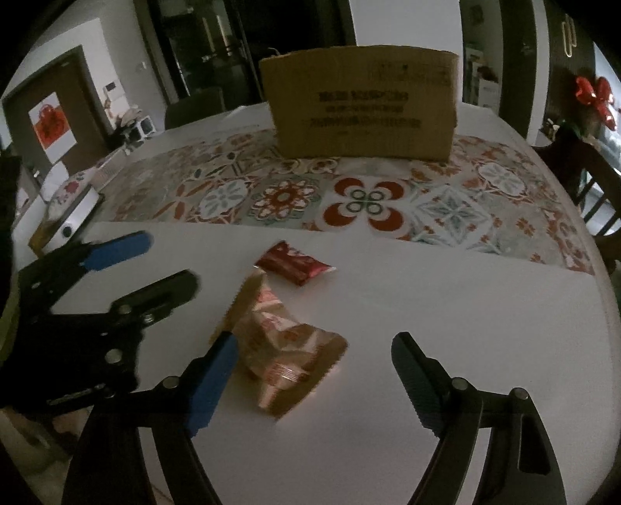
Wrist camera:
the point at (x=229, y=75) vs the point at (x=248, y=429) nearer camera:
the point at (x=248, y=429)
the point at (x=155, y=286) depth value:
9.9cm
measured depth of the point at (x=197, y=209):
27.9cm
